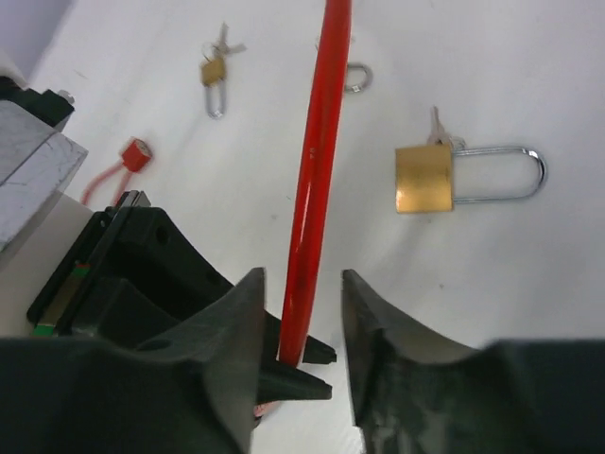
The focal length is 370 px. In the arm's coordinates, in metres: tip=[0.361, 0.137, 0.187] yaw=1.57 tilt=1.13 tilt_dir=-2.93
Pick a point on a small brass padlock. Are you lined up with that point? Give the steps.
Small brass padlock: at (423, 165)
Spot straight below the gripper: (304, 277)
Offset right in the image: about 0.032 m
Offset up in the image: about 0.105 m
Image right, in the arm's axes = (cos(yaw), sin(yaw)) = (cos(1.57), sin(1.57)) = (0.001, 1.000)
Image up, in the arm's axes = (-sin(yaw), cos(yaw)) = (-1.000, 0.001)
Move = offset right * image right + offset up * image up = 0.032 * (0.001, 1.000) + 0.105 * (-1.000, 0.001) = (-0.105, 0.032) m
New position = tip + move = (0.361, 0.137) + (-0.105, 0.032) = (0.256, 0.169) m
Distance to move = sqrt((-0.105)^2 + 0.032^2) = 0.110 m
Lined up (within 0.02 m)? 0.110 >= 0.02, so no
